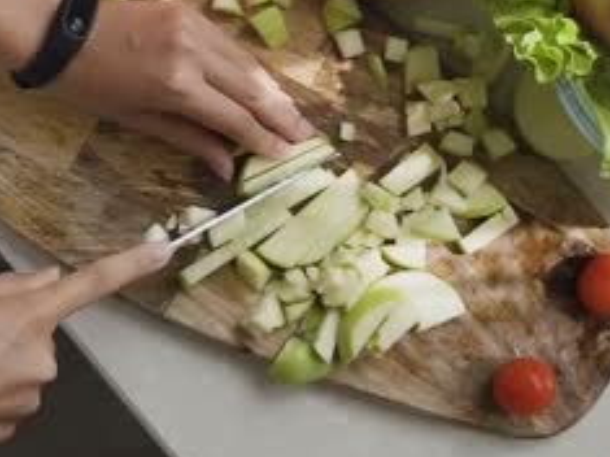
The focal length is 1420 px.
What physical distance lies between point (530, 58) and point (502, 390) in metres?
0.21

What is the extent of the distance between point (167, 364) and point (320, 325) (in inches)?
4.0

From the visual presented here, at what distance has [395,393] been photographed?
35.2 inches

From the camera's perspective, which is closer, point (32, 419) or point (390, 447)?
point (390, 447)

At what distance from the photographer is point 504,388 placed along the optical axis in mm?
884

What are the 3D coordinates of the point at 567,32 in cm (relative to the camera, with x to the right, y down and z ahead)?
(15, -11, 83)

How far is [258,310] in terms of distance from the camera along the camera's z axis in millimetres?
894

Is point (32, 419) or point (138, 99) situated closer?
point (138, 99)

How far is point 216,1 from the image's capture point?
3.12 feet

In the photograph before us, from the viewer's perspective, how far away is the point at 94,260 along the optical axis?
910 mm

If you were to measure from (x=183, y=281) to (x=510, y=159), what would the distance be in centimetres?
23

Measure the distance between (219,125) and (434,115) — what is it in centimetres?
15

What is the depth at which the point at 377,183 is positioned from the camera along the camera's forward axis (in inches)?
36.9

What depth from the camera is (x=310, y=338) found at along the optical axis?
896 mm

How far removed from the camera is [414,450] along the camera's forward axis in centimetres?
90

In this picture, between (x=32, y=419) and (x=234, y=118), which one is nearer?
(x=234, y=118)

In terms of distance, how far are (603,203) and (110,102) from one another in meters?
0.33

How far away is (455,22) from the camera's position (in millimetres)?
990

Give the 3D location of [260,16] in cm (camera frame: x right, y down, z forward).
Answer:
(-3, -14, 95)

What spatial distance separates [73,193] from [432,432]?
0.90 ft

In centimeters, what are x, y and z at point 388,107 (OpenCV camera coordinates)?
(6, -8, 96)
